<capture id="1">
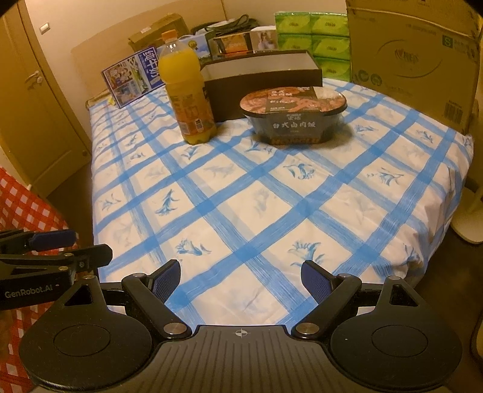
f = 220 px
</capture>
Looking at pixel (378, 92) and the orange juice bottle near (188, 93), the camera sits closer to the orange juice bottle near (188, 93).
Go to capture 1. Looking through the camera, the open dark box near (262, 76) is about 45 cm away.
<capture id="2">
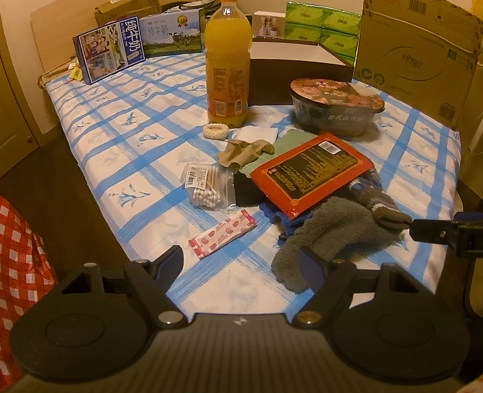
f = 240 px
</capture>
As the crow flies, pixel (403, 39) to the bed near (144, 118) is 78 cm.
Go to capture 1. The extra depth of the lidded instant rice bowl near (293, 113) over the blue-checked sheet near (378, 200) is 6 cm.
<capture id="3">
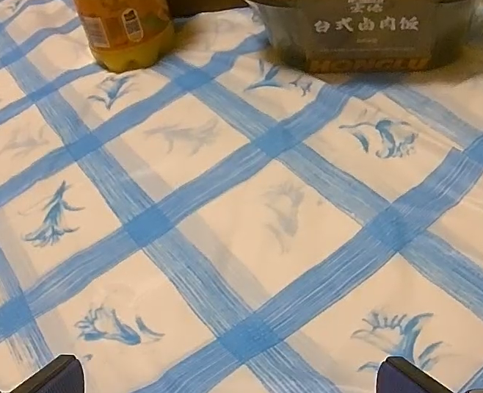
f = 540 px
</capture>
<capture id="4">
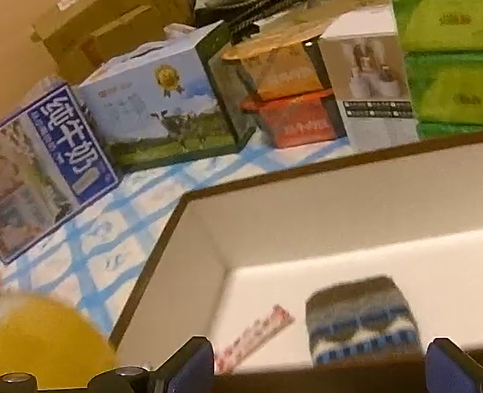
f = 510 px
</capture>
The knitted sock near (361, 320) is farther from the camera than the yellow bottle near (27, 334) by 18 cm.
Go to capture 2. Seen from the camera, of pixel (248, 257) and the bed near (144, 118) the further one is the bed near (144, 118).
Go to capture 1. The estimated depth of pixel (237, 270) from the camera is 29 cm.
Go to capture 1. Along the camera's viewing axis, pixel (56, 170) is 152 cm out.
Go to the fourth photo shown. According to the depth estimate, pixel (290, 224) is 55 cm from the camera.
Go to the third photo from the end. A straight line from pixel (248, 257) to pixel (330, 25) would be 79 cm long.
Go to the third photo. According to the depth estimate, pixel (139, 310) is 32 cm from the camera.
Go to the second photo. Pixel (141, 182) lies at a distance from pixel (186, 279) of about 19 cm.
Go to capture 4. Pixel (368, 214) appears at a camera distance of 52 cm.
